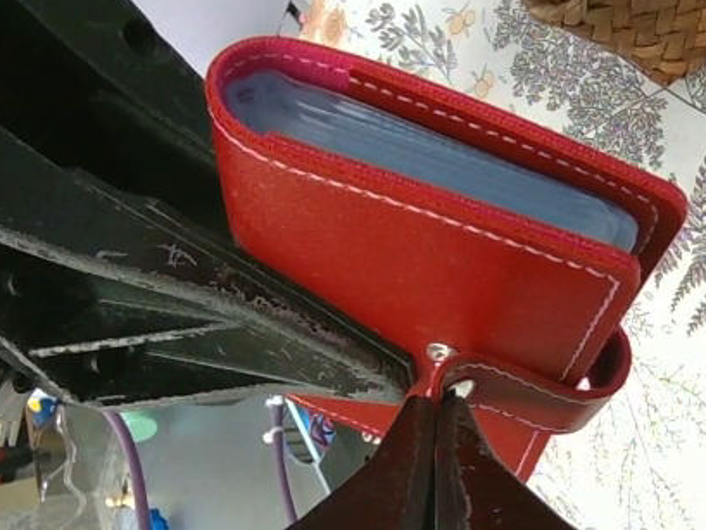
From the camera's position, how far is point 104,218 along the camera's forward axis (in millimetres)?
140

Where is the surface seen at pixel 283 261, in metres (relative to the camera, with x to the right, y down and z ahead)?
(-0.012, 0.000, 0.142)

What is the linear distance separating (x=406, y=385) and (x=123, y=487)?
0.769 meters

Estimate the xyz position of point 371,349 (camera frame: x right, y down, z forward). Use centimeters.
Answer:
(0.4, 1.7, 15.0)

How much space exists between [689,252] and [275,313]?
21.3cm

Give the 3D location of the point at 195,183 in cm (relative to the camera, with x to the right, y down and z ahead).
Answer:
(-3.1, -1.6, 15.9)

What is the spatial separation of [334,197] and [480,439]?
0.044 metres

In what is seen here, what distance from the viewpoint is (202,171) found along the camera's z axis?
0.512ft

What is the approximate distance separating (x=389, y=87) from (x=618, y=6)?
17.1 centimetres

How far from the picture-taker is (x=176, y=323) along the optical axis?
0.515 ft

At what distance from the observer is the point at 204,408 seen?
0.685 m

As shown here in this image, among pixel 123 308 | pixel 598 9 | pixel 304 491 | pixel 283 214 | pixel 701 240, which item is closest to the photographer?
pixel 283 214

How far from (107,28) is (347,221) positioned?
0.220ft

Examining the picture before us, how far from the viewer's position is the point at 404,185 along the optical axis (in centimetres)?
11.1

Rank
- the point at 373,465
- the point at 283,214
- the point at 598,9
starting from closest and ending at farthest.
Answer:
the point at 373,465 → the point at 283,214 → the point at 598,9

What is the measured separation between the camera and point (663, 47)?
0.912 feet

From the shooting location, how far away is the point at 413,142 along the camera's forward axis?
119 millimetres

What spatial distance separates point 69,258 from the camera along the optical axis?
0.137 meters

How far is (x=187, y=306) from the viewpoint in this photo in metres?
0.155

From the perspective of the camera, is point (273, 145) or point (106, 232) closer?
point (273, 145)

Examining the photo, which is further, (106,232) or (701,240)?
(701,240)

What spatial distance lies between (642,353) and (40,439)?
82.6 cm
